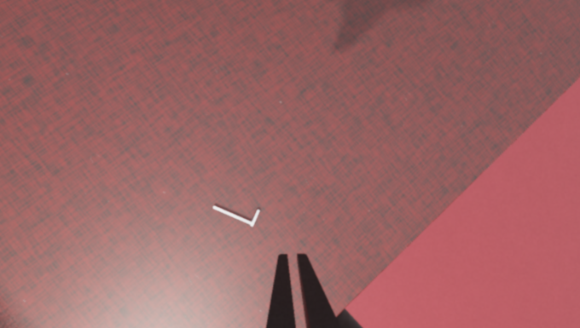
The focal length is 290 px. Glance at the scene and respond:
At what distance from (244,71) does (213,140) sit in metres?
0.107

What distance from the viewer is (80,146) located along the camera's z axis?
35.8 centimetres

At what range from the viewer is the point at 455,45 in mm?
471

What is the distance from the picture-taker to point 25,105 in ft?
1.147

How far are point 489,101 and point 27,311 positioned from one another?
69.0 cm

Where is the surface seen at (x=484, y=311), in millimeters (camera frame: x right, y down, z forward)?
(810, 615, 1285)

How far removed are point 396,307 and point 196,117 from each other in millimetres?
1181

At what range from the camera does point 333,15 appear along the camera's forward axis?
1.435 ft

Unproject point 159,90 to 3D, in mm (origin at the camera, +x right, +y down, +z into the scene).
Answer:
(-177, -99, 381)

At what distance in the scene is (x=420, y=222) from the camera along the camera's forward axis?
0.433 meters

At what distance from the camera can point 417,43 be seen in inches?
18.07

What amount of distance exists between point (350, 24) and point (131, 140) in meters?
0.355

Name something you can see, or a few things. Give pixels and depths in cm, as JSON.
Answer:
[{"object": "hex key", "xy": [237, 216], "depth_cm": 38.2}]

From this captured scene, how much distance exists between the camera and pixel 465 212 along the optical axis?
51.59 inches

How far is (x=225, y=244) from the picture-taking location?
38.0cm
